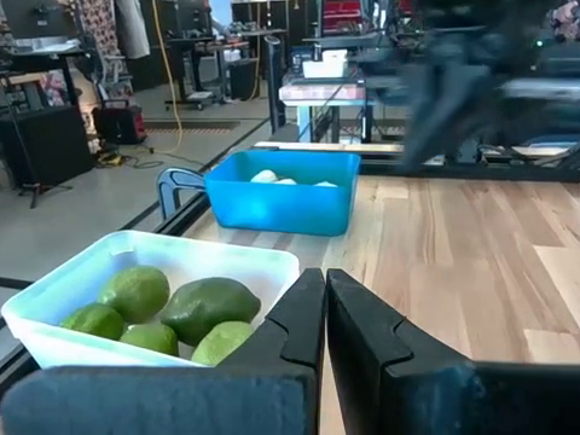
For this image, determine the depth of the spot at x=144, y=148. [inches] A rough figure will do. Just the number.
161
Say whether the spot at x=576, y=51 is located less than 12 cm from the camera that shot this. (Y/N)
N.
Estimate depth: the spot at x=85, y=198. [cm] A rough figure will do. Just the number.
301
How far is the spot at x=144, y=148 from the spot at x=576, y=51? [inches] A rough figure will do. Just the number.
168
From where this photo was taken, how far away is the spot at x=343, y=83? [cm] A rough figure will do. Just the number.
167
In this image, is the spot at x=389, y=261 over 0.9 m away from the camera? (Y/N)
N.
